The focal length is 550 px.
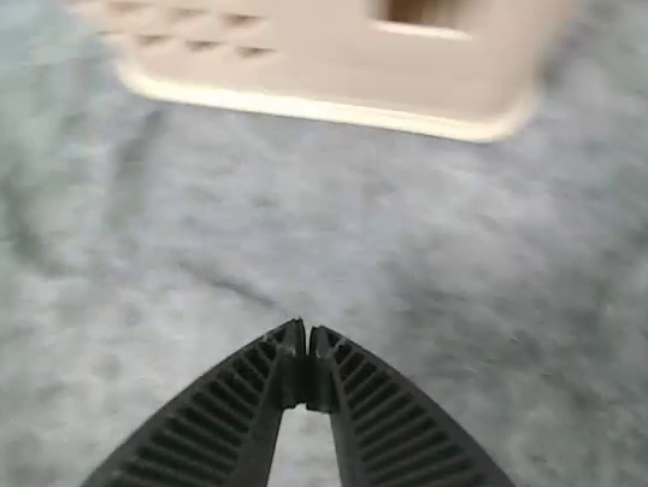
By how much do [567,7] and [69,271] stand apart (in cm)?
16.9

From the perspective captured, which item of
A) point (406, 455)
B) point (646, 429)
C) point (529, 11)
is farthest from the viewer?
point (646, 429)

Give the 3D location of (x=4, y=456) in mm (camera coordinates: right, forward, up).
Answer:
(-106, 183, -71)

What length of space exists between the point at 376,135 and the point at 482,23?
0.215 feet

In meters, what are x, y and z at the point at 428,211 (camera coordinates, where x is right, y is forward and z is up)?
(0.034, 0.177, 0.010)

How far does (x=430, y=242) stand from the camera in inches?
6.92

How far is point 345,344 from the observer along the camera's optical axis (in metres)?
0.124

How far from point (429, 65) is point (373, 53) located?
0.015m

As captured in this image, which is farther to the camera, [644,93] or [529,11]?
[644,93]

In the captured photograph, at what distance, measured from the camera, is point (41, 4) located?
0.700 ft

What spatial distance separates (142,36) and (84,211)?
6.9 cm

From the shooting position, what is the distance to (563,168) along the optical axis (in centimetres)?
17.6

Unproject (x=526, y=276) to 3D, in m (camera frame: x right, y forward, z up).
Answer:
(0.064, 0.171, -0.010)

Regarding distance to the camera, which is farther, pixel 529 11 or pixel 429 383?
pixel 429 383

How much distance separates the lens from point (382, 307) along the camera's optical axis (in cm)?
17.4

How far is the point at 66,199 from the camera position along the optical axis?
0.196 meters

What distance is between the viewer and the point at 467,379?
16.7cm

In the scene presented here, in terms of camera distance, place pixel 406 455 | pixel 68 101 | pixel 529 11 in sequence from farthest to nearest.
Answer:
1. pixel 68 101
2. pixel 529 11
3. pixel 406 455

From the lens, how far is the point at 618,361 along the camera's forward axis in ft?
0.535

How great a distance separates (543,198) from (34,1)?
203mm

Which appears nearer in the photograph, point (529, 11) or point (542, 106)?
point (529, 11)

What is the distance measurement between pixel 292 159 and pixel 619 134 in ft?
0.344

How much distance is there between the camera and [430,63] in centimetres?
14.1
